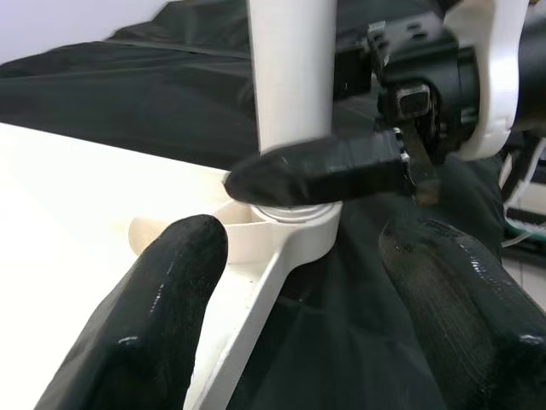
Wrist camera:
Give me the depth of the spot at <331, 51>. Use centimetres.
14.5 centimetres
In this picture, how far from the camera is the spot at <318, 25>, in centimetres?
13.4 centimetres
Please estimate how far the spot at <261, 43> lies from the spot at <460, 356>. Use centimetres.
12.8 centimetres
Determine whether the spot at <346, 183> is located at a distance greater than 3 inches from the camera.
yep
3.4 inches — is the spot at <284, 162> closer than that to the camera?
nope
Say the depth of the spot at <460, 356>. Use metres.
0.063 metres
